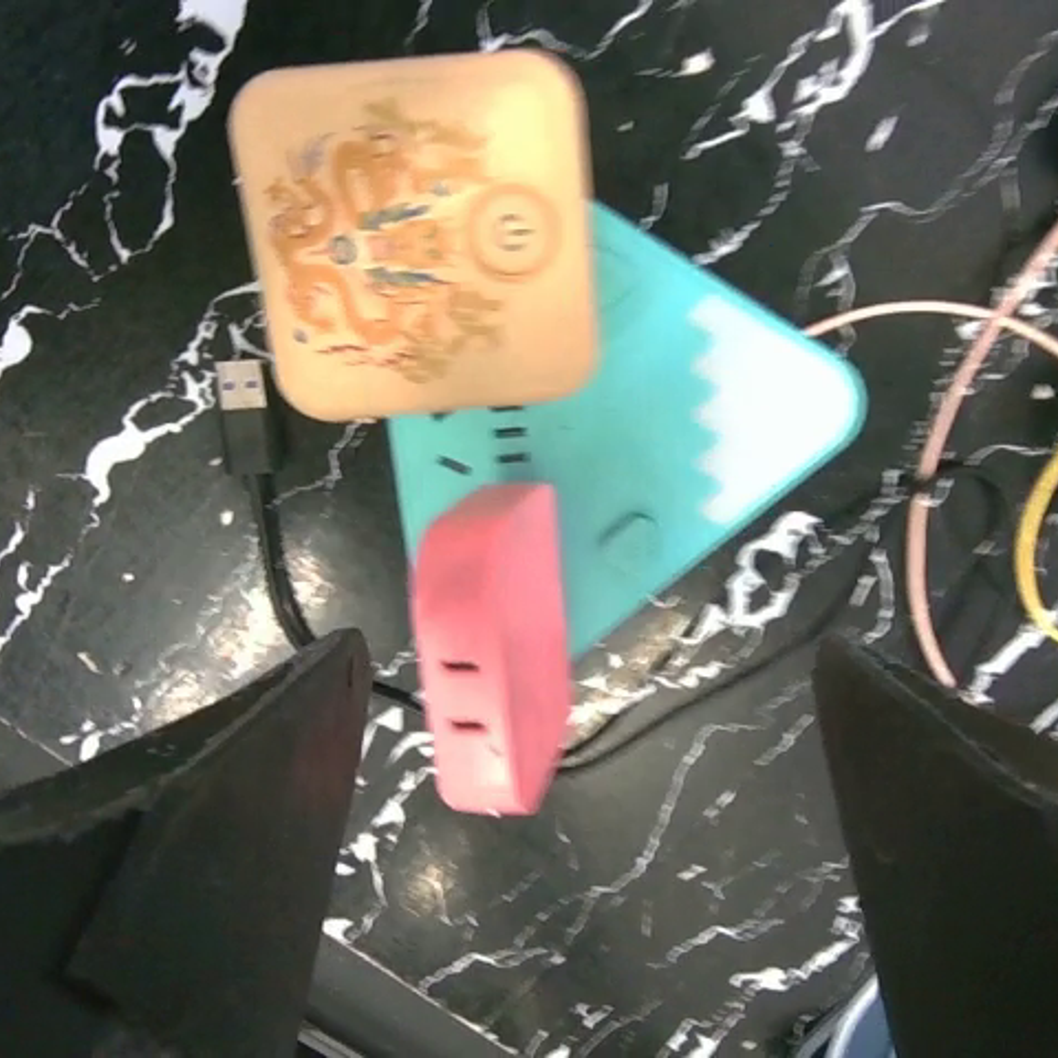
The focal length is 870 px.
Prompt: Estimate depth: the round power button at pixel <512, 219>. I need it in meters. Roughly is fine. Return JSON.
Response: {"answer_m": 0.14}

